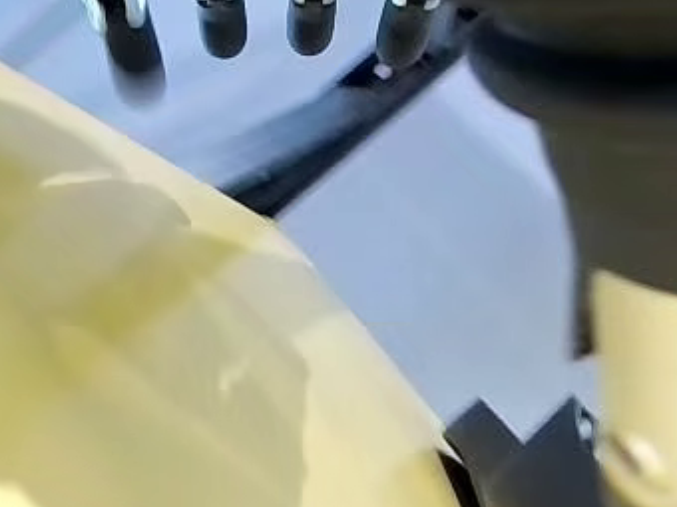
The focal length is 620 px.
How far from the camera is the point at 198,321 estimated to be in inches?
5.27

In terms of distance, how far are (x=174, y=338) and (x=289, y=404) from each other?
38mm

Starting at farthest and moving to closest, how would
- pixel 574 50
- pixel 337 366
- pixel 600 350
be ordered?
pixel 337 366
pixel 600 350
pixel 574 50

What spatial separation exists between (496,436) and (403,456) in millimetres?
50

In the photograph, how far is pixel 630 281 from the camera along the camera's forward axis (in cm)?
7.3

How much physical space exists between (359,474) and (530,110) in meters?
0.123

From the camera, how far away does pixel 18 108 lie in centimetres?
11.8

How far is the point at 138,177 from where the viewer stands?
0.476 feet

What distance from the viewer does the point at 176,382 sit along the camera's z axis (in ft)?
0.386

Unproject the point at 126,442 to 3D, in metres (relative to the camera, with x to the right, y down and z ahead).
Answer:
(-0.034, 0.030, 0.099)

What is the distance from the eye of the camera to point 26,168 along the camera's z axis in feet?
0.367

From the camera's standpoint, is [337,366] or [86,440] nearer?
[86,440]

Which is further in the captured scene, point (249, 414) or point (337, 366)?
point (337, 366)

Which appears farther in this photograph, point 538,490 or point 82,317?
point 538,490

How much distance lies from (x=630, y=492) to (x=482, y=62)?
0.063m

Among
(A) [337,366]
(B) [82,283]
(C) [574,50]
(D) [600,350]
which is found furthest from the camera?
(A) [337,366]

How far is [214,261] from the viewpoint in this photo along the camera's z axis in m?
0.154

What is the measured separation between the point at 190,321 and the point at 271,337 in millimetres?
32

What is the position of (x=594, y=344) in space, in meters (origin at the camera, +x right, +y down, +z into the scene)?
(0.033, 0.012, 0.088)

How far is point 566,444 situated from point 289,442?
0.104 meters

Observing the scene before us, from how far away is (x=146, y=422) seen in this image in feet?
0.345

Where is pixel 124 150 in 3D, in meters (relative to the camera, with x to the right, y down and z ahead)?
(-0.053, -0.026, 0.148)

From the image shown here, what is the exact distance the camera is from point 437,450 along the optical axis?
0.226 metres
